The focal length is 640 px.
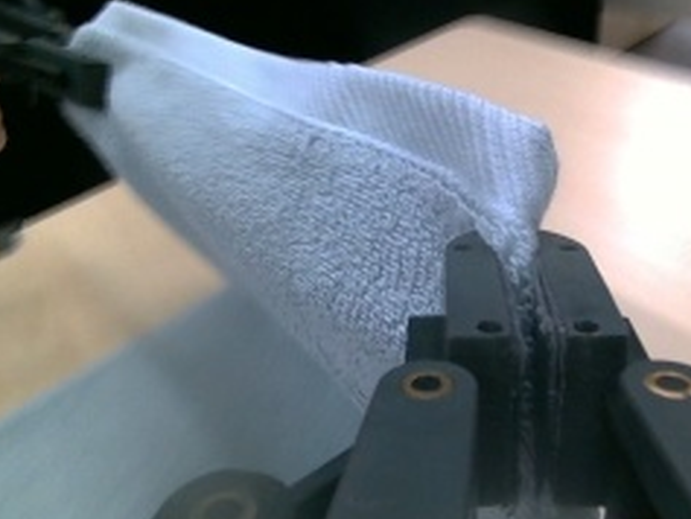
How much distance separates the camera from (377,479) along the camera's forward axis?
5.6 centimetres

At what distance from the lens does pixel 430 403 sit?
0.067 metres

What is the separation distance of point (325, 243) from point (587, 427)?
10.1 centimetres

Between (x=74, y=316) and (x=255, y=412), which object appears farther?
(x=74, y=316)

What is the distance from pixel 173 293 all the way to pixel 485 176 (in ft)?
1.209

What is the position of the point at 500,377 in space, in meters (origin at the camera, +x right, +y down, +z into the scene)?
(0.019, 0.015, 0.076)

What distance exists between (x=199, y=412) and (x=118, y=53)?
19.1cm

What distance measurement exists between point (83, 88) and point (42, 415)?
0.663 feet

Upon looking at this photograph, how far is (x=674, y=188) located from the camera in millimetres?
399

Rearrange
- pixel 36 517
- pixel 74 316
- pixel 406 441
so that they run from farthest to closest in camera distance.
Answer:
pixel 74 316
pixel 36 517
pixel 406 441

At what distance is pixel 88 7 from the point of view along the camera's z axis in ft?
3.648

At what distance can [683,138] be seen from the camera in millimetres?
438

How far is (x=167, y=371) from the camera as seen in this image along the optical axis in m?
0.404

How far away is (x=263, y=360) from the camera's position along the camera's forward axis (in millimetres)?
387

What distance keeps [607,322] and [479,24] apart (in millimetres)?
694

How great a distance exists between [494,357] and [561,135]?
0.450 meters

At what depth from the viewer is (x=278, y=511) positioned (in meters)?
0.057

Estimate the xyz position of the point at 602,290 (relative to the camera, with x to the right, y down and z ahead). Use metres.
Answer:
(0.036, 0.004, 0.084)

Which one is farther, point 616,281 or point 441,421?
point 616,281

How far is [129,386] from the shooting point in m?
0.403

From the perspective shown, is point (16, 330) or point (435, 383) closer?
point (435, 383)

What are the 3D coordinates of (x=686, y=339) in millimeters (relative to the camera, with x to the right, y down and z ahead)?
(176, 42, 305)

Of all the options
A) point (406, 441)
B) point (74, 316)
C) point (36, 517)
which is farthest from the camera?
point (74, 316)
